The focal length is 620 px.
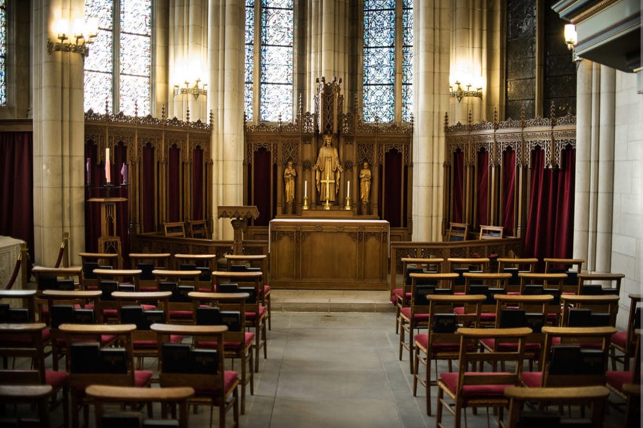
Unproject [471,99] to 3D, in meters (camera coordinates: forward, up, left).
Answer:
(17.01, 3.16, -4.13)

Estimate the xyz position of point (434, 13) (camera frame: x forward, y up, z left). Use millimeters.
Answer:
(15168, 4923, -2778)

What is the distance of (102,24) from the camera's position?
16079 millimetres

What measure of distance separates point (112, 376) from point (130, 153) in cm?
927

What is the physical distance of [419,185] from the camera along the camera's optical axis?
15.3 metres

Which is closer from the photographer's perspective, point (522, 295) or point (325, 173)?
point (522, 295)

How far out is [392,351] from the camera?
8616mm

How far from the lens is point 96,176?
12.7 m

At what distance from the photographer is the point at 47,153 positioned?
1155 centimetres

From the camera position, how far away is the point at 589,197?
10.8m

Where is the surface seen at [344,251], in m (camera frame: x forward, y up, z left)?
(12.44, -0.77, -0.46)

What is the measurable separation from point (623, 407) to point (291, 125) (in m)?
11.1

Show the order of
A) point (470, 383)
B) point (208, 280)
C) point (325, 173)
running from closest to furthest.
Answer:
point (470, 383) < point (208, 280) < point (325, 173)

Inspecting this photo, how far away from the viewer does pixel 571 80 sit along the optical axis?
1654 centimetres

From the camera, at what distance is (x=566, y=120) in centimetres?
1261

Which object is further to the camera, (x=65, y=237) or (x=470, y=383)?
(x=65, y=237)

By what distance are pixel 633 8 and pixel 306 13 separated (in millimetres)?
15284

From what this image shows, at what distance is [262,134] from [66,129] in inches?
203

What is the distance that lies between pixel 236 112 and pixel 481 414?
10.8 metres

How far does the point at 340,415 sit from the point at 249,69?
45.6ft

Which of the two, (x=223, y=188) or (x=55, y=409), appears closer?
(x=55, y=409)

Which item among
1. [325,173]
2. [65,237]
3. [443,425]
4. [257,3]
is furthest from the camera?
[257,3]

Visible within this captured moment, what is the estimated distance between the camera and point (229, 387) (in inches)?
206
